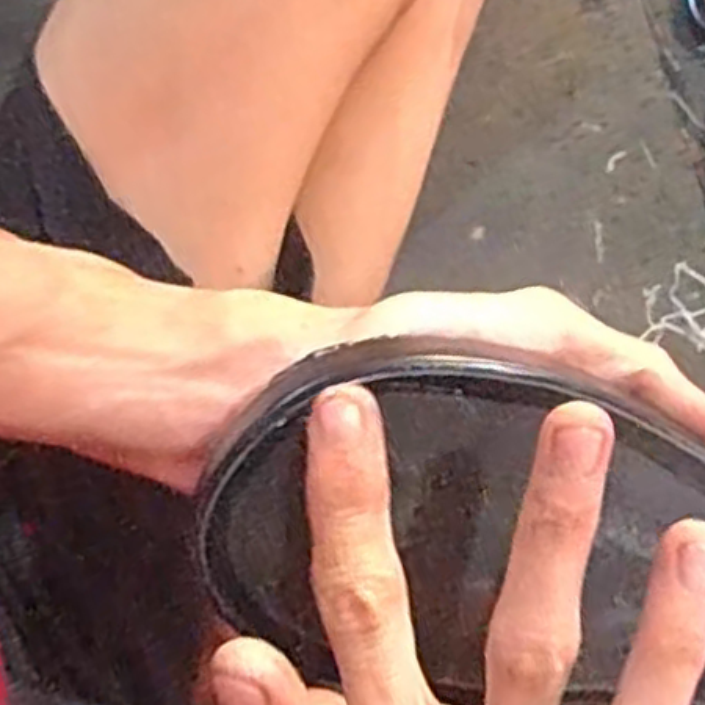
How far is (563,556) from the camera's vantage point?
0.220 meters

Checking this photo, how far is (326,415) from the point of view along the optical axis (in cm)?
24.9

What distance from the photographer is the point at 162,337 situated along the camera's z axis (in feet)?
0.991

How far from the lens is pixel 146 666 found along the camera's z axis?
441 millimetres

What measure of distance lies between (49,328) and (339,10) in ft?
0.465

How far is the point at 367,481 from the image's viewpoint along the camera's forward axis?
24.8cm

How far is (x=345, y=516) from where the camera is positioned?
0.808 ft

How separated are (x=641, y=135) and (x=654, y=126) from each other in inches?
0.44

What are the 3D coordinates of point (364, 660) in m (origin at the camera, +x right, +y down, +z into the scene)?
(0.005, 0.071, 0.246)

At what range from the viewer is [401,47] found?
1.199ft

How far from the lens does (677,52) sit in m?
0.620

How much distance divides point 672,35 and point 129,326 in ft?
1.531

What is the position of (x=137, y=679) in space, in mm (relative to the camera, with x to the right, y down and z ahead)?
(-82, 128, 439)

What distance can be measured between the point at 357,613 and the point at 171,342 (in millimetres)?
100

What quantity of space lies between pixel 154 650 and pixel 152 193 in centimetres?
19.3

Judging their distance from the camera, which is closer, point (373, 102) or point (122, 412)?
point (122, 412)

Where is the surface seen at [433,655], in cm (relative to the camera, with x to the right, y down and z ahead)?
(2.3, 7.9, 27.5)

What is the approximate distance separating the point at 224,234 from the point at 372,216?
5.8 cm

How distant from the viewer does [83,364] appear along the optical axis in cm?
30.5
